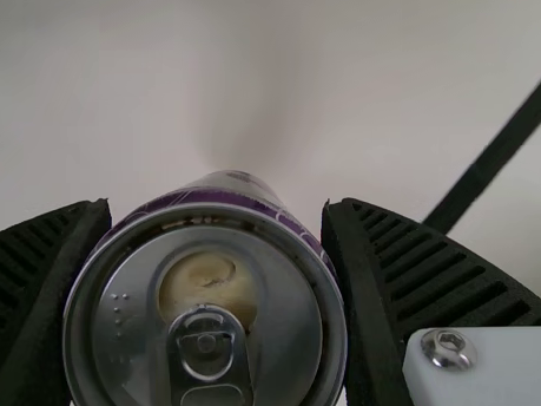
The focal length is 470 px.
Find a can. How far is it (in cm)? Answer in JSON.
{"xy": [206, 329], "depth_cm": 8.4}
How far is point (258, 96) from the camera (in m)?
0.302
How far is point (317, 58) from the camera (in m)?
0.304
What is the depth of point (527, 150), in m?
0.314
